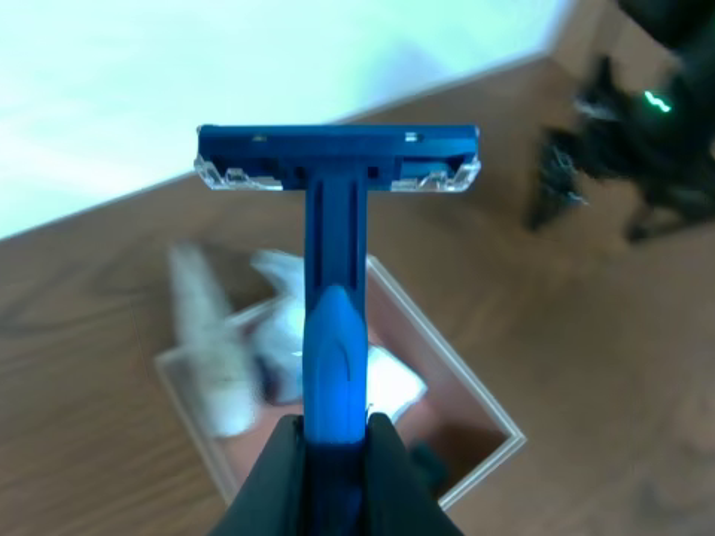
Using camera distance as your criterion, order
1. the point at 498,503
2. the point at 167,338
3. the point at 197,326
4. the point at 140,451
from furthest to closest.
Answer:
the point at 167,338
the point at 498,503
the point at 140,451
the point at 197,326

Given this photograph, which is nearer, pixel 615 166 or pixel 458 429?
pixel 615 166

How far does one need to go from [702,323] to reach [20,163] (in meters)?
0.73

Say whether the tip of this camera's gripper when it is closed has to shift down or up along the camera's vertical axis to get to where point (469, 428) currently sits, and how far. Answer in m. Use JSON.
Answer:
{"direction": "down", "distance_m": 0.096}

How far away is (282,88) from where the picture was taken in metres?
0.56

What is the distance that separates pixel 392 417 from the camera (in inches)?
16.48

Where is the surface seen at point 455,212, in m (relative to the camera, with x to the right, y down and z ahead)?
(0.119, -0.069, 0.608)

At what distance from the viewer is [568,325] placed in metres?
0.53

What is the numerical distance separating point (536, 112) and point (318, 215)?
30.77 inches

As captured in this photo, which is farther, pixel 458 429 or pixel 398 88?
pixel 398 88

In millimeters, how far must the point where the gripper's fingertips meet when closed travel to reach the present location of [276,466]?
25

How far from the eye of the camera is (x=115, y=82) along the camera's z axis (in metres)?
0.43

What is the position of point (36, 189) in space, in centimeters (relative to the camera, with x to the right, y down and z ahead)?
(-32.3, -7.9, 46.3)

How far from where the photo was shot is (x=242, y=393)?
0.31 m

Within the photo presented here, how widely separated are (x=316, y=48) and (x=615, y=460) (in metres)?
0.52

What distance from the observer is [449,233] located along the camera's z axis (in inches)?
23.07

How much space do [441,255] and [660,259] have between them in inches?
10.98

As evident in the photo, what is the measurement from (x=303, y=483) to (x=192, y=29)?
0.47 metres

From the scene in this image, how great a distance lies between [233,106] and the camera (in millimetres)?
541

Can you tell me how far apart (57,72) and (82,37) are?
3.7 cm

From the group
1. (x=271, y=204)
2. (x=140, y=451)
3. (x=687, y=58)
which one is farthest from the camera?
(x=271, y=204)

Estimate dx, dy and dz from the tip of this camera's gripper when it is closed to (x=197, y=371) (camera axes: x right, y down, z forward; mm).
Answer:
(-89, 28, 189)

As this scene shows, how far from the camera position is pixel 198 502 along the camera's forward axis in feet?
1.23

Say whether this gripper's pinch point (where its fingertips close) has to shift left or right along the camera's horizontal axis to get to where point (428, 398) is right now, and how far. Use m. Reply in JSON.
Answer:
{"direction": "right", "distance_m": 0.070}

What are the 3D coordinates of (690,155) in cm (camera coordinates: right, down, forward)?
(22.7, -7.7, 34.5)

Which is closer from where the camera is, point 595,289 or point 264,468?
point 264,468

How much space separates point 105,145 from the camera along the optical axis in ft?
1.55
